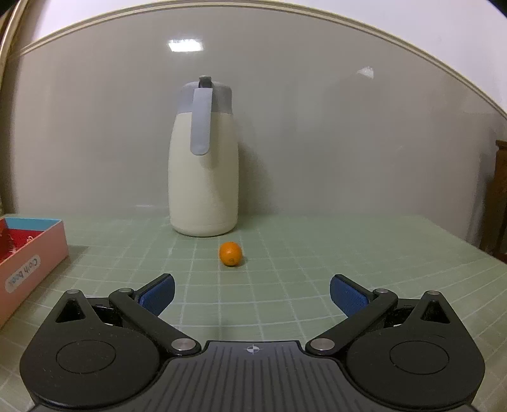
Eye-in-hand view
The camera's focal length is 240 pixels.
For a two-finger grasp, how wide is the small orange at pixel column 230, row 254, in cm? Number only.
3.1
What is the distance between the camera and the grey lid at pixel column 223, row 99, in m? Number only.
0.354
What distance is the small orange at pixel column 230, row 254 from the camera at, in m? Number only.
0.300
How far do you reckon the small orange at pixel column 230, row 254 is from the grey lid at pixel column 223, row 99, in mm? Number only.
247
